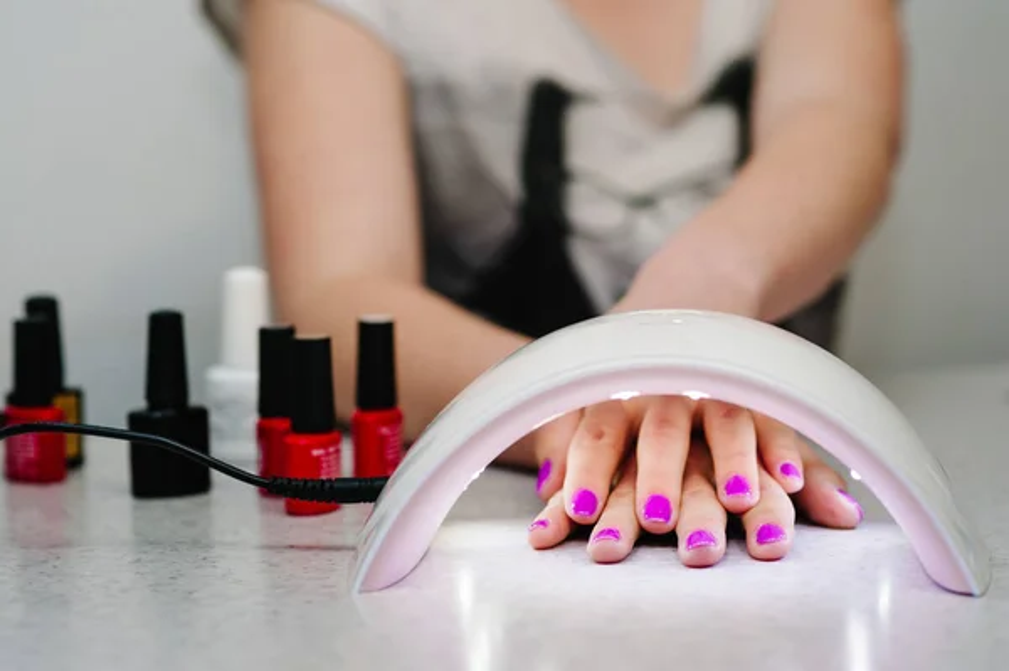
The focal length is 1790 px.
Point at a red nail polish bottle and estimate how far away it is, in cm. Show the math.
Location: (311, 422)
Edges: (311, 513), (313, 338)
Size in pixels = √((313 - 311)² + (513 - 338)²) = 175 px
Actual size ≈ 6.8 cm
Distance from the camera = focal length · actual size / size in pixels = 1790 · 6.8 / 175 = 69.6 cm
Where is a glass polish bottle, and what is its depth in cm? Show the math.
Location: (169, 417)
Edges: (165, 310), (170, 496)
Size in pixels = √((170 - 165)² + (496 - 310)²) = 186 px
Actual size ≈ 7.6 cm
Distance from the camera = focal length · actual size / size in pixels = 1790 · 7.6 / 186 = 73.1 cm
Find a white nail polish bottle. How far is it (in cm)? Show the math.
Location: (237, 367)
Edges: (231, 461), (246, 266)
Size in pixels = √((246 - 231)² + (461 - 266)²) = 196 px
Actual size ≈ 8.9 cm
Distance from the camera = focal length · actual size / size in pixels = 1790 · 8.9 / 196 = 81.3 cm
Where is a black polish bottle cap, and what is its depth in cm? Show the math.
Location: (313, 387)
Edges: (311, 337), (313, 433)
Size in pixels = √((313 - 311)² + (433 - 337)²) = 96 px
Actual size ≈ 3.7 cm
Distance from the camera = focal length · actual size / size in pixels = 1790 · 3.7 / 96 = 69.0 cm
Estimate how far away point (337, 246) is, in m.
0.873
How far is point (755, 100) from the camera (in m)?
0.977
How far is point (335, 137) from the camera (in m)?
0.906
